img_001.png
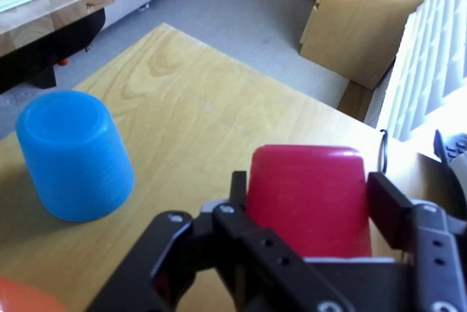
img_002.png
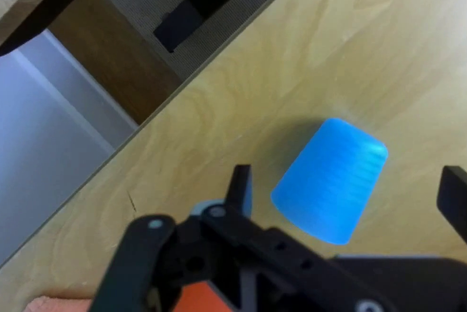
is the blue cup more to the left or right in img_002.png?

right

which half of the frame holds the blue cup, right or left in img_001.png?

left

